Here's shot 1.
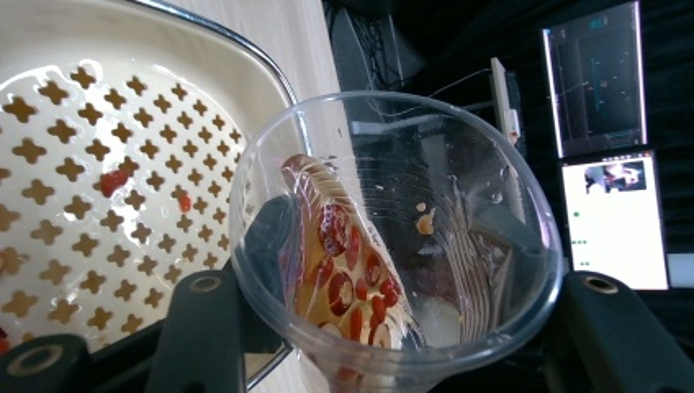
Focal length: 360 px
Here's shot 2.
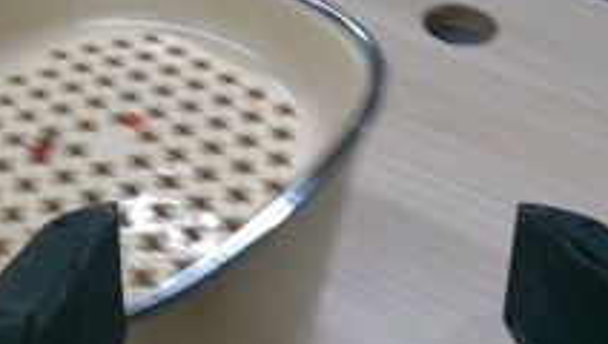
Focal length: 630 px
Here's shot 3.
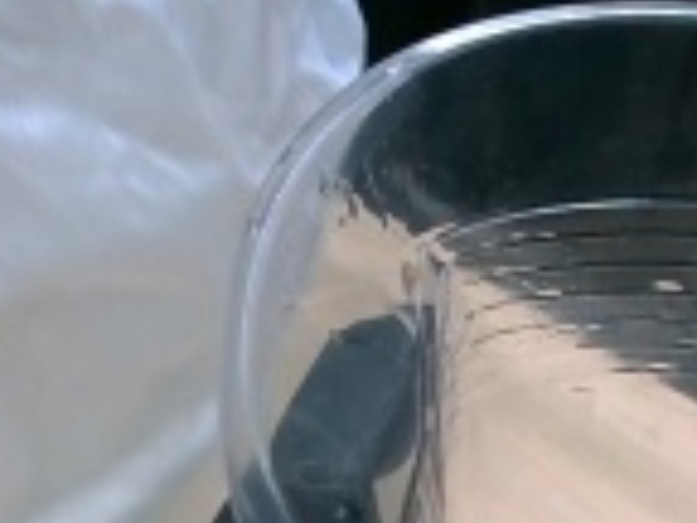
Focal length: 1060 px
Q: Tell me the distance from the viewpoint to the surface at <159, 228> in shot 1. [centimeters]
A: 13.9 cm
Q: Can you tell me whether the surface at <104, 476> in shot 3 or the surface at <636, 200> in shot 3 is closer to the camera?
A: the surface at <636, 200> in shot 3
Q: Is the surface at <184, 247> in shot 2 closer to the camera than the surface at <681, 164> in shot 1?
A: yes
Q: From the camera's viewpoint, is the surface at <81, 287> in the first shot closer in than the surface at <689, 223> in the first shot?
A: yes
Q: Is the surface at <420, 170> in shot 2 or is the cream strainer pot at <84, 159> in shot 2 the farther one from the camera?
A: the surface at <420, 170> in shot 2
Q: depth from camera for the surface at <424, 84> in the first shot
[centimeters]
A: 207.9 cm
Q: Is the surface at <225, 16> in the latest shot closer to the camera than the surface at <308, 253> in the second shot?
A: no
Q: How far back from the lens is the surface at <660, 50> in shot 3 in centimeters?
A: 11.8 cm
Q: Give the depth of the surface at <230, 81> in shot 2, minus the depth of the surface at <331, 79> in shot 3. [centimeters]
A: -8.8 cm
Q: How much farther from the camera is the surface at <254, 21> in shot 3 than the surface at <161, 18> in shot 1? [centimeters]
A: 14.0 cm
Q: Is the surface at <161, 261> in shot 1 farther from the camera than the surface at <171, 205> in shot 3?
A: no
